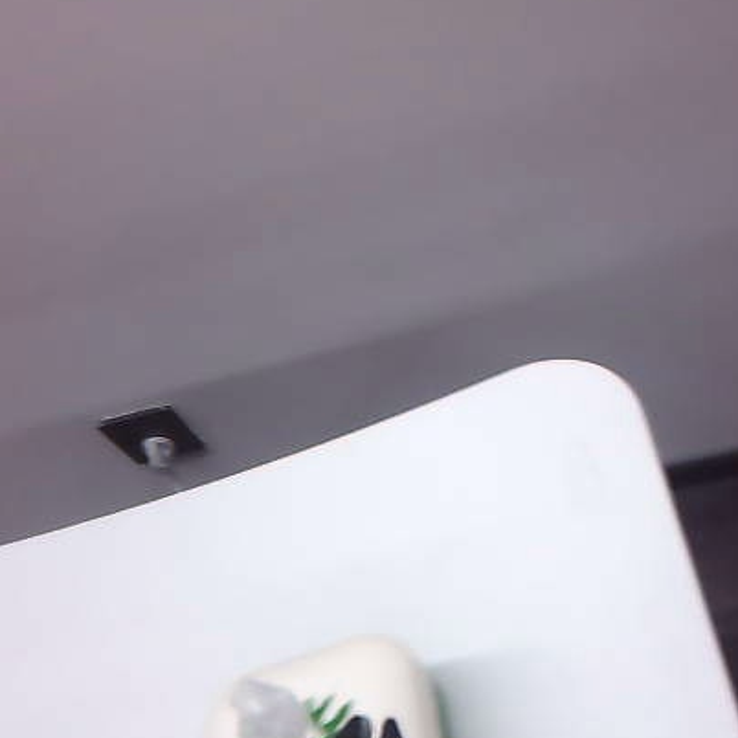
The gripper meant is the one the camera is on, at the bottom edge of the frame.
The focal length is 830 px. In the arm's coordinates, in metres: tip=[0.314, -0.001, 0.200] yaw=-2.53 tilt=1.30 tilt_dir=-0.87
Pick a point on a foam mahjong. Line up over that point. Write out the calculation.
Foam mahjong: at (391, 698)
Going straight down, the gripper lands: below the picture
Error right in the picture ≈ -0.074 m
Error up in the picture ≈ 0.091 m
Picture right, in the arm's axes = (cos(yaw), sin(yaw)) = (cos(-2.53), sin(-2.53)) = (-0.819, -0.574)
Picture up, in the arm's axes = (-sin(yaw), cos(yaw)) = (0.574, -0.819)
Move = error right · picture right + error up · picture up = -0.074 · (-0.819, -0.574) + 0.091 · (0.574, -0.819) = (0.113, -0.032) m
Goal = tip + move = (0.314, -0.001) + (0.113, -0.032) = (0.427, -0.033) m
Length of the move = √(0.113² + (-0.032)²) = 0.117 m
Lined up before moving (within 0.02 m)? 0.117 ≥ 0.02, so no
